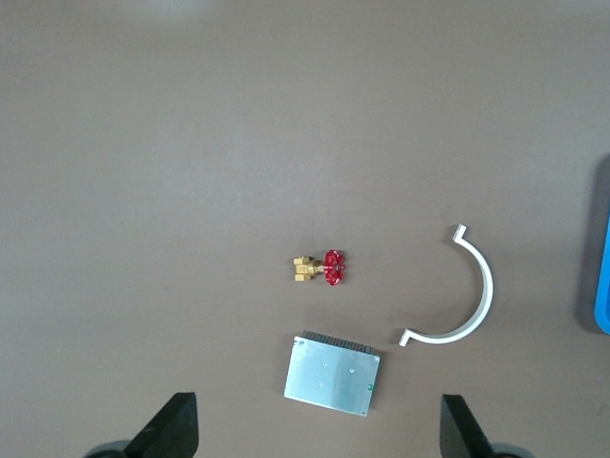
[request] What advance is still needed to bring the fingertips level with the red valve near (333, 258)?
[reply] roughly 43.3 cm
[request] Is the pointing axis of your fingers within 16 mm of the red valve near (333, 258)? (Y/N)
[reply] N
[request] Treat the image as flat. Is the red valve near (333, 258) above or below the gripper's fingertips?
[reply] above
